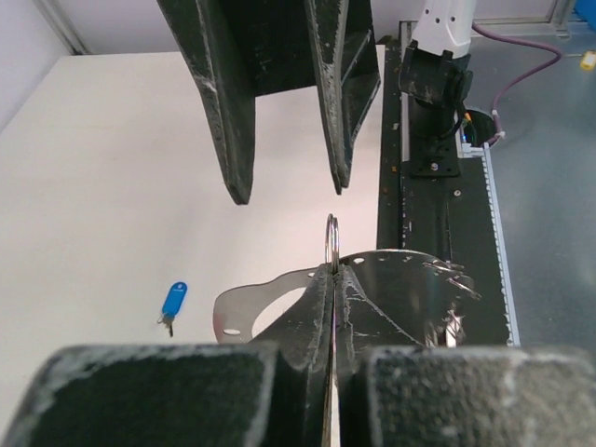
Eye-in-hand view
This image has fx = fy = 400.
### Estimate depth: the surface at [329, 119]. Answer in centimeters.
around 14.4 cm

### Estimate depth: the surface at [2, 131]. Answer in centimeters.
around 80.0 cm

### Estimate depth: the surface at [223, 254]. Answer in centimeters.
around 56.0 cm

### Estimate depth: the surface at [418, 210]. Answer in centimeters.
around 53.7 cm

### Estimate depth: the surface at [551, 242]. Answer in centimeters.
around 47.5 cm

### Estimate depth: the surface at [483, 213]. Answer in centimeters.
around 51.4 cm

